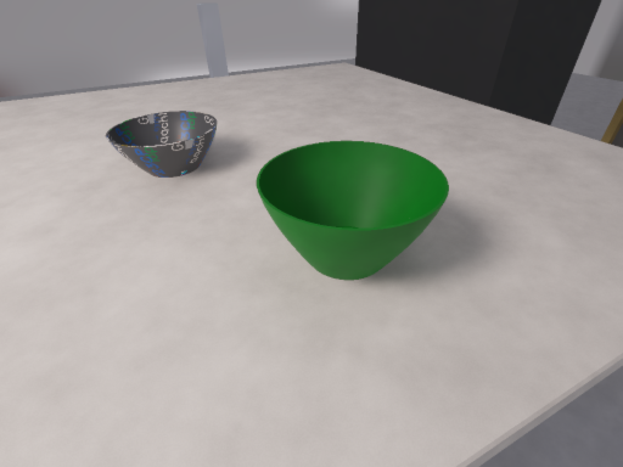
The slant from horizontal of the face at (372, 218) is 60 degrees.
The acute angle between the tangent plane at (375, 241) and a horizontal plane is 72 degrees.
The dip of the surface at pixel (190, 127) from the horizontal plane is 61 degrees.
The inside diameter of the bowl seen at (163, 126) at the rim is 13.4 centimeters.
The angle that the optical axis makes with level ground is 37 degrees.
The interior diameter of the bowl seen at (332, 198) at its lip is 14.5 centimeters.
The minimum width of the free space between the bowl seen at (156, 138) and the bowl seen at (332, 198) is 15.7 centimeters.
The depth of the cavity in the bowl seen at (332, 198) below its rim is 7.6 centimeters.
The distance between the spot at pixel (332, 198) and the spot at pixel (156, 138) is 31.1 centimeters.
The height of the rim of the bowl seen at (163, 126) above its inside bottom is 5.2 centimeters.
